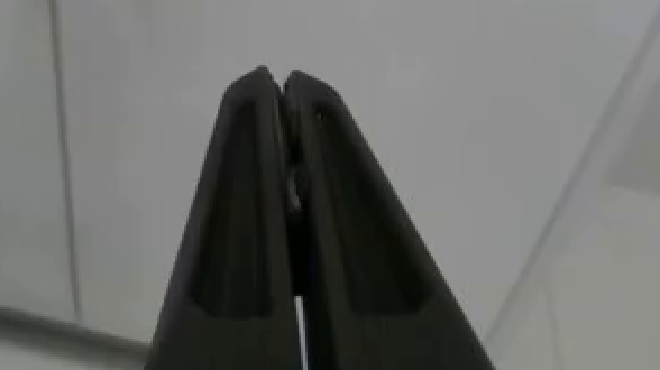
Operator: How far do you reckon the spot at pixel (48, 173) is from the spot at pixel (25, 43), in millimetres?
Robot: I'd say 136 mm.
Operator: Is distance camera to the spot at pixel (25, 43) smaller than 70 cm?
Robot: Yes
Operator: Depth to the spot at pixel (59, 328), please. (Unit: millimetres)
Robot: Roughly 840 mm from the viewpoint.
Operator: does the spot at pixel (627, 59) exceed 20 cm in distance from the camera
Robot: Yes
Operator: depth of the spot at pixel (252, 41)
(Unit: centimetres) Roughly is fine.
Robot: It's 50 cm away.
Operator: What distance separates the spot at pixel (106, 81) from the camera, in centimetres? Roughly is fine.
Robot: Depth: 54 cm.
